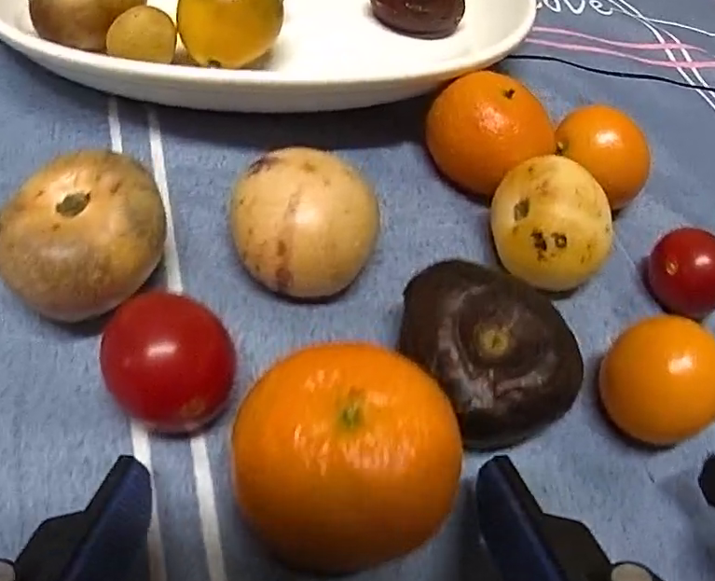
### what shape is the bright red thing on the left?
round, like a ball

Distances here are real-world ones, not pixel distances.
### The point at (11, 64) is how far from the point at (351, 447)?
20.0 cm

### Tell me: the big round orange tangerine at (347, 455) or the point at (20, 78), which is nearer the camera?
The big round orange tangerine at (347, 455)

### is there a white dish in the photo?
yes, there's a white dish at the top.

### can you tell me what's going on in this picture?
a gripper is reaching over a blue striped cloth scattered with orange, red, pale yellow and dark fruits, with more on a dish behind them.

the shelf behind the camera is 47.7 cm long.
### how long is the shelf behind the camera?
it's 47.7 cm long.

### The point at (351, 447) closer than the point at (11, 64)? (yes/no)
Yes

